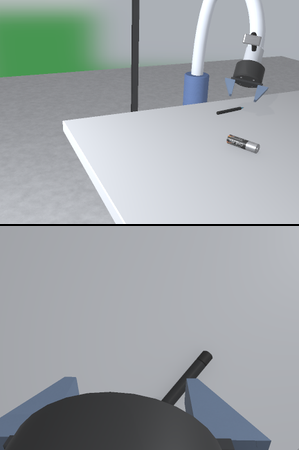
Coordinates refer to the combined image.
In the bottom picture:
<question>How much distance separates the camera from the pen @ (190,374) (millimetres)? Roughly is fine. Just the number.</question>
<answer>181</answer>
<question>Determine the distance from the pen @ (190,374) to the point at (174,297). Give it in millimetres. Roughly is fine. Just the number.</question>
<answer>66</answer>
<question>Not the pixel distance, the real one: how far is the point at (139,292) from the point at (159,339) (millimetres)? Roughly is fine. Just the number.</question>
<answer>42</answer>
